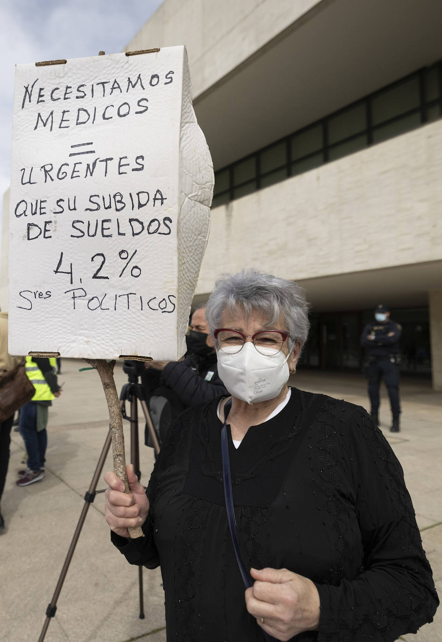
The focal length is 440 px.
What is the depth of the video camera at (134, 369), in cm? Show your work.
Edge pixels: (122, 367), (144, 367)
True size ≈ 12.9 cm
Apparent size = 144 - 122 = 22 px
Distance from the camera = focal length * true size / apparent size = 440 * 12.9 / 22 = 258.0 cm
